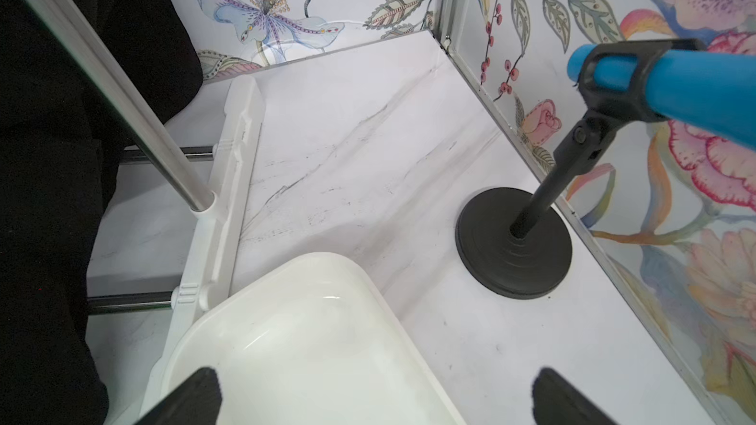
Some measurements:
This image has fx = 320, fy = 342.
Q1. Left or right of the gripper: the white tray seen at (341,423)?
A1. left

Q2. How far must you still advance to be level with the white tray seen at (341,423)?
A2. ~3.8 inches

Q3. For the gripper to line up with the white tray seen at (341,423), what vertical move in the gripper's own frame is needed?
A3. down by 6.9 inches

